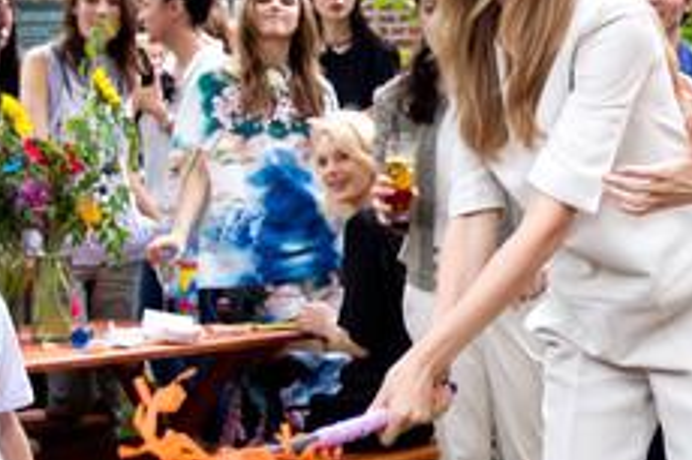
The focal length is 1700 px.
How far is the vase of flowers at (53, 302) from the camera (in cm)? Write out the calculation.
Edge pixels: (56, 254), (56, 340)
Real span ≈ 28.6 cm
Apparent span = 340 - 254 = 86 px
Distance from the camera = focal length · real span / apparent span = 1700 · 28.6 / 86 = 565.3 cm
